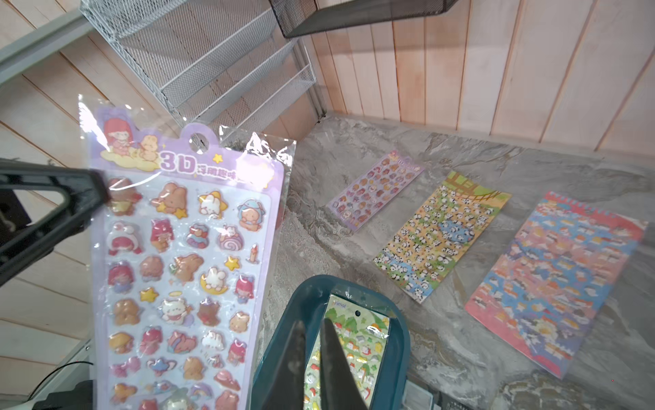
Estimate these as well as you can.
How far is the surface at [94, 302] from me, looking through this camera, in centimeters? approx. 13.0 centimeters
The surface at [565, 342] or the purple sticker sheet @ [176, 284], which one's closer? the purple sticker sheet @ [176, 284]
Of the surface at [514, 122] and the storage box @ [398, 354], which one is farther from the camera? the surface at [514, 122]
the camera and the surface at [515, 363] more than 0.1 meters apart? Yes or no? yes
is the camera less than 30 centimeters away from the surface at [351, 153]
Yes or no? no
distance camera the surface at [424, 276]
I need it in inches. approx. 13.7 inches
